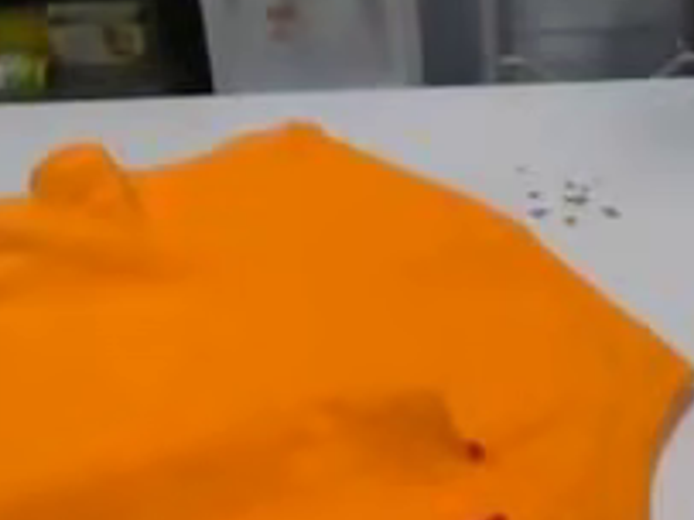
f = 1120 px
Which is further off, point x=104, y=172 or point x=692, y=429?

point x=104, y=172

Point x=138, y=118 and point x=682, y=179: which of them is farther from the lens?

point x=138, y=118

For point x=538, y=114 and point x=524, y=306, which is farther from the camera?

point x=538, y=114

From where this photo was taken, how far away is point x=138, y=159? (in mm) Digits only.

544

Distance of point x=692, y=429 relative to point x=682, y=179? (in mm) Digits only.

186

Report the point-to-point distance between point x=138, y=118 and point x=138, y=159. (in mm) Digits only.

63

